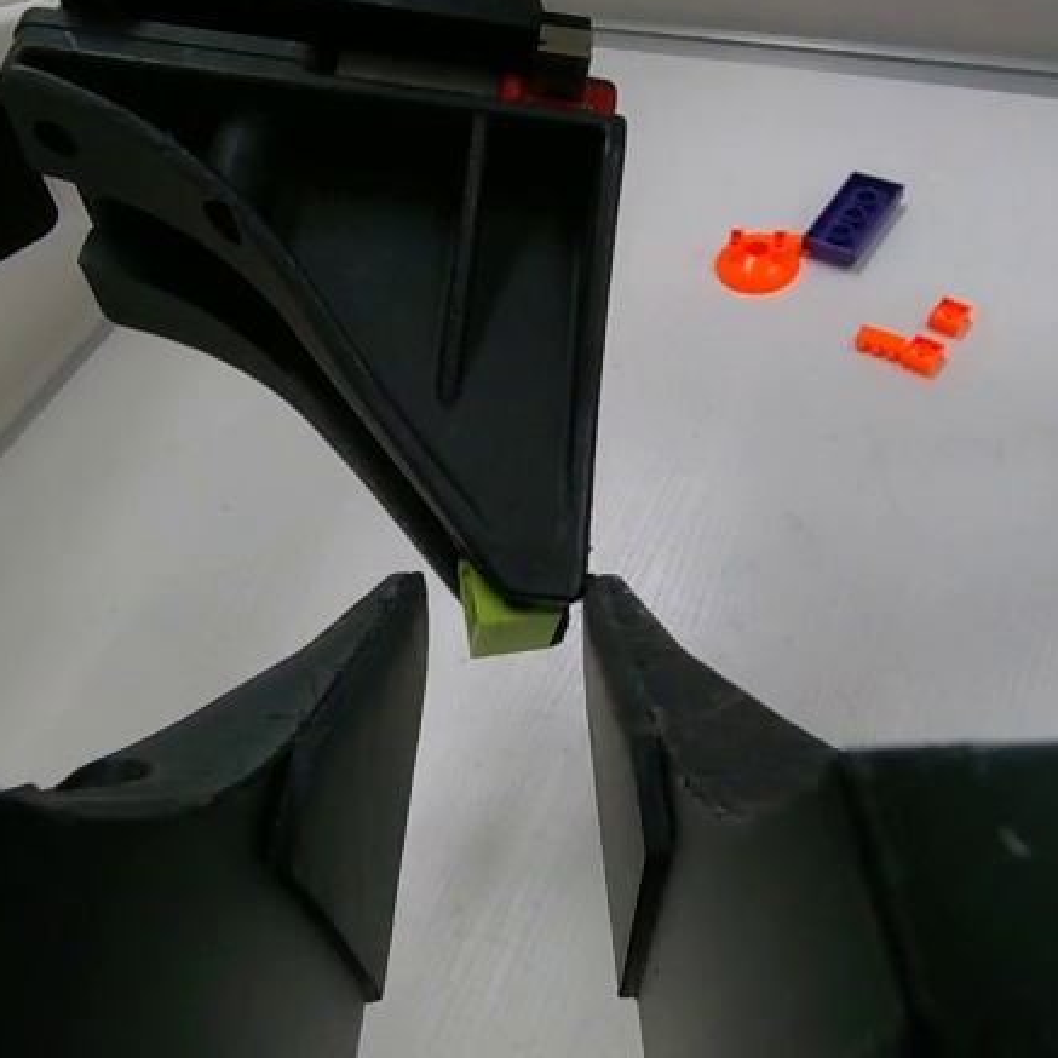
(1) Shifting the smaller orange-red lego at pixel [761, 260] which way, left or right in the camera view, would widen the horizontal gap between it and the small square lime-green brick at pixel [504, 628]?
Options: right | left
Solution: right
(2) Working up from the photo's lower edge, would the small square lime-green brick at pixel [504, 628] be met sooner than the smaller orange-red lego at pixel [761, 260]?
Options: no | yes
Solution: yes
(3) Which would a lidar pulse from the camera bounce back from sooner: the small square lime-green brick at pixel [504, 628] or the smaller orange-red lego at pixel [761, 260]?
Options: the smaller orange-red lego | the small square lime-green brick
Solution: the small square lime-green brick
(4) One person says the small square lime-green brick at pixel [504, 628] is left of the smaller orange-red lego at pixel [761, 260] in the camera view; another says right. Which word did the mistaken person use: left or right?
Options: left | right
Solution: right
(5) Zoomed in at the bottom of this image and scrolling up, which of the smaller orange-red lego at pixel [761, 260] or the small square lime-green brick at pixel [504, 628] comes into view first?
Options: the small square lime-green brick | the smaller orange-red lego
Solution: the small square lime-green brick
